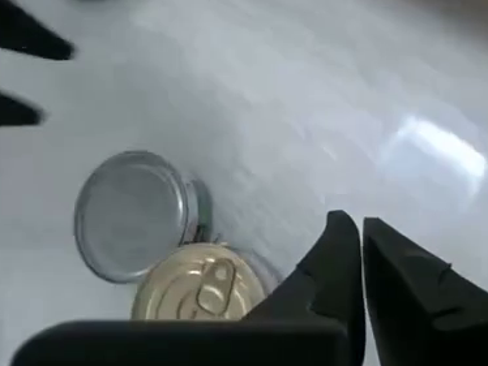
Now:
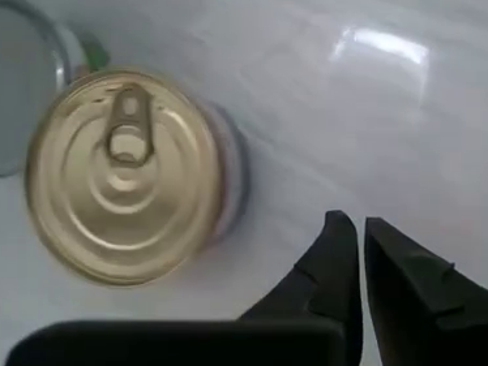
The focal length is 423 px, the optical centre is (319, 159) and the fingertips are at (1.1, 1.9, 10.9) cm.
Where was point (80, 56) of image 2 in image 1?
[196, 211]
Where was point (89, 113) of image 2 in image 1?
[191, 269]
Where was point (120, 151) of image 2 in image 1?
[205, 301]
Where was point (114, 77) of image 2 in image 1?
[214, 251]
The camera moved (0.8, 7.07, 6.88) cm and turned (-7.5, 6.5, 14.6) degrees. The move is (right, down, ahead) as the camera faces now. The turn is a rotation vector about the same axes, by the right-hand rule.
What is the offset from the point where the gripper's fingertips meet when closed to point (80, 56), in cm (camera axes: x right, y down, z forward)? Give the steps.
In image 1: (196, 211)
Lens distortion: small
Without the rotation = (196, 211) rotated by (7.5, -6.5, -14.6) degrees = (155, 193)
Parallax in y = 193 − 56 = 137 px
Pixels from centre = 193 − 159 = 34 px
Depth = (focal length × move down − pixels from centre × move ahead) / parallax = (423 × 7.07 − 34 × 6.88) / 137 = (2990.61 − 233.92) / 137 = 2756.69 / 137 = 20.1 cm
Right of the camera = (x − centre x) × depth / focal length = (80 − 319) × 20.1 / 423 = -11.4 cm
Down from the camera = (y − centre y) × depth / focal length = (56 − 159) × 20.1 / 423 = -4.9 cm
Offset = (right, down, depth) − fingertips = (-11.4, -4.9, 20.1) − (1.1, 1.9, 10.9) = (-12.5, -6.8, 9.2) cm
Would closing now pinch that exact spot? no
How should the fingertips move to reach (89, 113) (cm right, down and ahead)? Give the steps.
In image 1: (191, 269)
Lens distortion: small
Without the rotation = (191, 269) rotated by (7.5, -6.5, -14.6) degrees = (168, 250)
Parallax in y = 250 − 113 = 137 px
Pixels from centre = 250 − 159 = 91 px
Depth = (focal length × move down − pixels from centre × move ahead) / parallax = (423 × 7.07 − 91 × 6.88) / 137 = (2990.61 − 626.08) / 137 = 2364.53 / 137 = 17.3 cm
Right of the camera = (x − centre x) × depth / focal length = (89 − 319) × 17.3 / 423 = -9.4 cm
Down from the camera = (y − centre y) × depth / focal length = (113 − 159) × 17.3 / 423 = -1.9 cm
Offset = (right, down, depth) − fingertips = (-9.4, -1.9, 17.3) − (1.1, 1.9, 10.9) = (-10.5, -3.8, 6.4) cm
Would closing now pinch that exact spot? no
